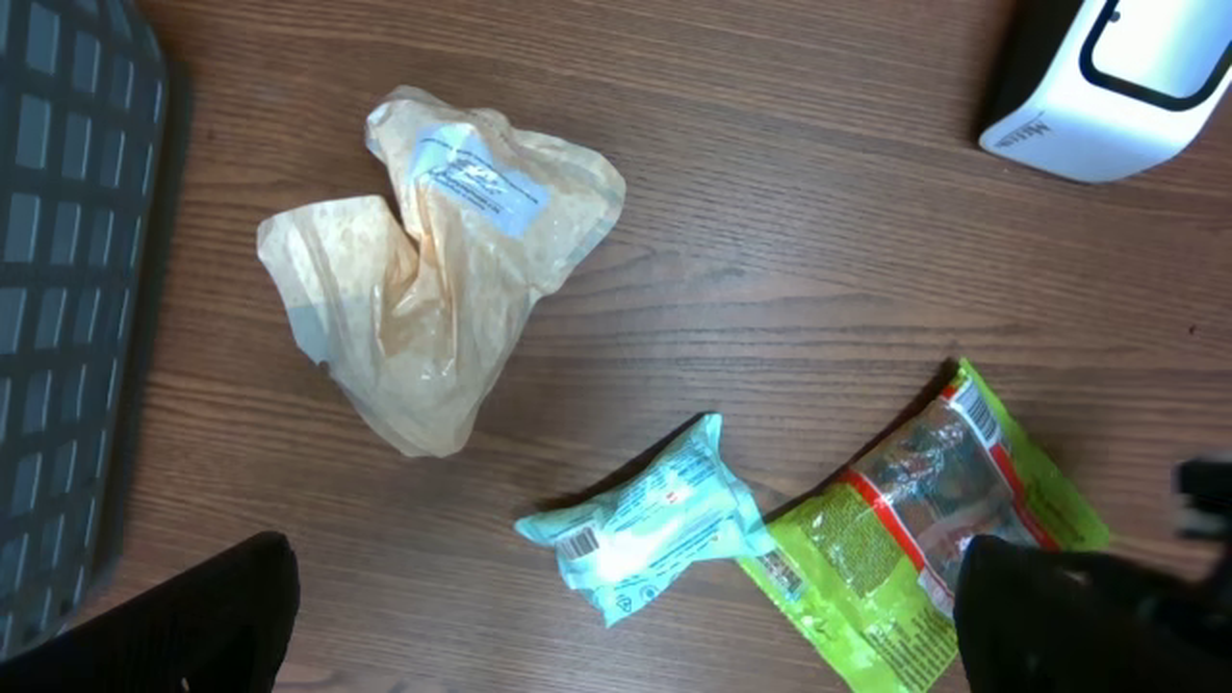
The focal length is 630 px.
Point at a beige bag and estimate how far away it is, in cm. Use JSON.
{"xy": [409, 299], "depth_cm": 30.3}
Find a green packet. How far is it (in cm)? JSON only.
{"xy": [955, 480], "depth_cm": 36.7}
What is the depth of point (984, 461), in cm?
36.7
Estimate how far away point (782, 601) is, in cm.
37.2
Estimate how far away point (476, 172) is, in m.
0.308
